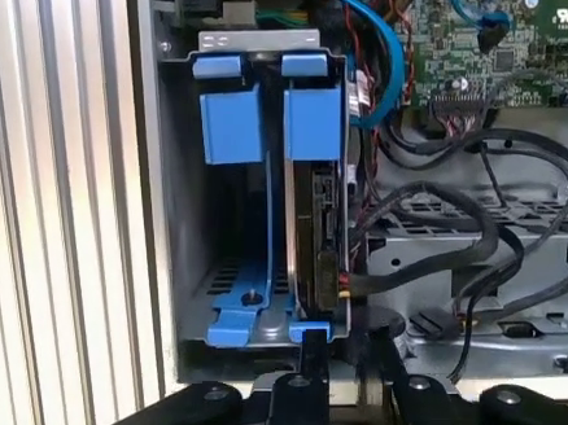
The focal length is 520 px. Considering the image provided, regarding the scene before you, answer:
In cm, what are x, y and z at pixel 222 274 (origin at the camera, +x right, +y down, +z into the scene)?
(-3.3, 3.3, 27.9)

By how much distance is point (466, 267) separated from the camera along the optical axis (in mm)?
251

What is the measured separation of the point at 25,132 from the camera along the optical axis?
349 millimetres

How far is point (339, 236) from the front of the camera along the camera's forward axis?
0.675 ft

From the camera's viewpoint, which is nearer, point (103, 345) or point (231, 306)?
point (231, 306)

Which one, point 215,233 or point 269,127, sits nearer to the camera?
point 269,127

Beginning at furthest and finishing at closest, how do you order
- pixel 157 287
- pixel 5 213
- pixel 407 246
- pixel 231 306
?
1. pixel 5 213
2. pixel 407 246
3. pixel 231 306
4. pixel 157 287

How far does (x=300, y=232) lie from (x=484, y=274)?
0.108 m

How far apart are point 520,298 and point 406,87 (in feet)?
0.460

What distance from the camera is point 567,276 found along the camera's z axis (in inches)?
10.08

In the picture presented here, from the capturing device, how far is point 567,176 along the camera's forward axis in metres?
0.325

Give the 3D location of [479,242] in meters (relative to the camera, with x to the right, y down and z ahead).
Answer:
(0.094, 0.015, 0.244)

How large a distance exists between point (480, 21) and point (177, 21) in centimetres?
19.8

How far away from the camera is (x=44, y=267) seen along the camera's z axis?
1.209ft

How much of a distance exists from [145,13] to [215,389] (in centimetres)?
12.6

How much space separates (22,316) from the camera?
1.235 feet

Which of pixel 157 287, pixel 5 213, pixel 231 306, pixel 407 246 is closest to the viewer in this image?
pixel 157 287

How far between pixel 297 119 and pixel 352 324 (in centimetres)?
8.7

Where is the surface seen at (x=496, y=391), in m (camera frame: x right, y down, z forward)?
(0.042, 0.035, 0.101)

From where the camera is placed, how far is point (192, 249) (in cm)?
24.4

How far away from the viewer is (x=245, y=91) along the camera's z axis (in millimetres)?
189

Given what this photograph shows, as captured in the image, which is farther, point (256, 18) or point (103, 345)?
point (103, 345)

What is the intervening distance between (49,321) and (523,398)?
1.161 ft
